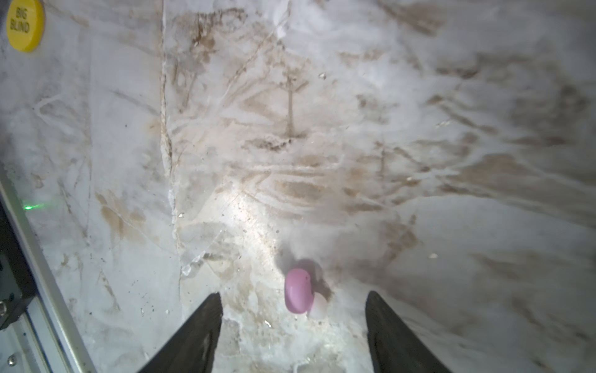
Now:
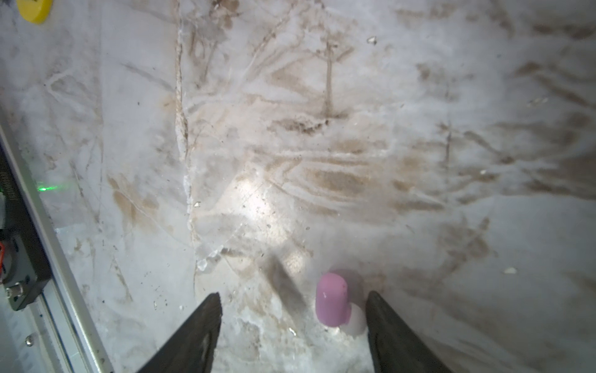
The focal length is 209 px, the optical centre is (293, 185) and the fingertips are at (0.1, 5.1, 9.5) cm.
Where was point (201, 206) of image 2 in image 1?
[185, 217]
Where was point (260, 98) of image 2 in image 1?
[235, 121]
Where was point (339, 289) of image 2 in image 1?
[305, 282]
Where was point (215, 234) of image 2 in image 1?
[198, 241]
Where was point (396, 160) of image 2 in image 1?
[345, 171]
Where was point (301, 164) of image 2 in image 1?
[270, 177]
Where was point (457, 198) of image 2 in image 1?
[391, 200]
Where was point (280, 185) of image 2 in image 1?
[253, 195]
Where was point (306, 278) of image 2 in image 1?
[278, 275]
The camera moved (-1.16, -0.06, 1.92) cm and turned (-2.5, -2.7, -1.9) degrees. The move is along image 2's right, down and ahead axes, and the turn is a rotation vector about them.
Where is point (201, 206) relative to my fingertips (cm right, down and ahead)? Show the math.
Same point in image 1: (185, 217)
Lens distortion: small
Corrected for the turn = (185, 217) rotated by (2.5, 2.7, 1.9) degrees = (197, 204)
Parallax in x = 197 - 201 = -4 px, too small to triangulate
Estimated depth ≈ 13.1 cm
Right of the camera = (x - centre x) * depth / focal length = (201 - 293) * 13.1 / 209 = -5.8 cm
Down from the camera = (y - centre y) * depth / focal length = (206 - 185) * 13.1 / 209 = 1.3 cm
From the fingertips = (right, down, depth) - fingertips = (-5.8, 1.3, 13.1) - (0.1, 5.1, 9.5) = (-5.9, -3.8, 3.6) cm
If I closed now, would that point be between the fingertips? no
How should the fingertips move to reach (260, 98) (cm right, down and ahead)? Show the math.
Same point in image 1: (235, 121)
Lens distortion: small
Corrected for the turn = (235, 121) rotated by (2.5, 2.7, 1.9) degrees = (247, 110)
Parallax in x = 247 - 260 = -13 px
Pixels from centre = 247 - 293 = -46 px
Depth = (focal length * move right - pixels from centre * move ahead) / parallax = (209 * (-1.16) - (-46) * 1.92) / (-13) = (-242.44 - (-88.32)) / (-13) = -154.12 / (-13) = 11.9 cm
Right of the camera ≈ -1.9 cm
Down from the camera ≈ -4.6 cm
From the fingertips = (right, down, depth) - fingertips = (-1.9, -4.6, 11.9) - (0.1, 5.1, 9.5) = (-2.0, -9.7, 2.4) cm
If I closed now, would that point be between the fingertips? no
